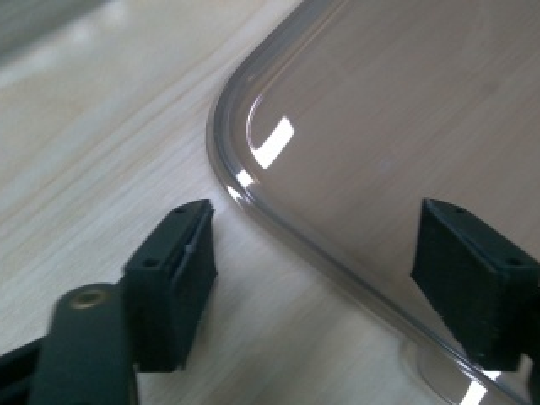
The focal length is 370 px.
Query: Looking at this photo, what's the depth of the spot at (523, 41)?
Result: 14.9 cm
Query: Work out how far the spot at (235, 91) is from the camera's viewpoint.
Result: 12.8 cm
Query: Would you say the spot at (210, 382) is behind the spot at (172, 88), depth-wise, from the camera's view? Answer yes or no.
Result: no
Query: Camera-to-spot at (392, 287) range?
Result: 11.5 cm
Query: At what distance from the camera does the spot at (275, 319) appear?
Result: 10.8 cm
